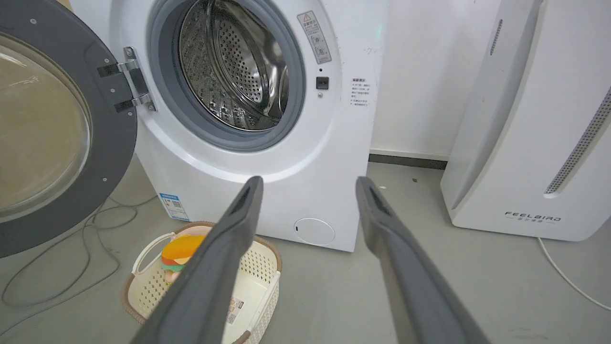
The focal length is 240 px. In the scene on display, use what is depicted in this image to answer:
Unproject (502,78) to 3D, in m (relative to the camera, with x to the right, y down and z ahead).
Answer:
(0.440, -0.200, 0.506)

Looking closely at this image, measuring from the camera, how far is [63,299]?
58.7cm

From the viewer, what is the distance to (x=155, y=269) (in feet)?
1.713

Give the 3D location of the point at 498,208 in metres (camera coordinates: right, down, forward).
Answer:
(0.538, 0.108, 0.633)

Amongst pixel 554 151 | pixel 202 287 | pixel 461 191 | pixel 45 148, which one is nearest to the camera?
pixel 202 287

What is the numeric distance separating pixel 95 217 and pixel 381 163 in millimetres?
1134

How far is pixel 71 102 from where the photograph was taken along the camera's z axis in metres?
0.407

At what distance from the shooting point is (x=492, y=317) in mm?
516

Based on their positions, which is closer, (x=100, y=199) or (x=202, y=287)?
(x=202, y=287)

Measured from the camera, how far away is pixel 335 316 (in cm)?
53.8

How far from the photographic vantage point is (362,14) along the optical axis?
1.078 ft

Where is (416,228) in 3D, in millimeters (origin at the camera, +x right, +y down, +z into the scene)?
(353, 187, 734)

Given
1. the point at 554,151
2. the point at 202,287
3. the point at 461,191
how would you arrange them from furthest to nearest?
the point at 461,191
the point at 554,151
the point at 202,287

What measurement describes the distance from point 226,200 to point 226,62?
46.8 cm

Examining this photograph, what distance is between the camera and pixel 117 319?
546mm

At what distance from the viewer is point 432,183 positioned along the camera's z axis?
0.906 metres

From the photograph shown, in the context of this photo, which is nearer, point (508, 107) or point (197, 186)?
point (508, 107)

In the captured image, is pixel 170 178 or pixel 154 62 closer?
pixel 154 62

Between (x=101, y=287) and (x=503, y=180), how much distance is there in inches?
42.94

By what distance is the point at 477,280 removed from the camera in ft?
1.935

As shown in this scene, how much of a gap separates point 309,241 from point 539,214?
0.628 metres

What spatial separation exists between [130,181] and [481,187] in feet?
4.223

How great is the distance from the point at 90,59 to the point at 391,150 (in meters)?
0.952
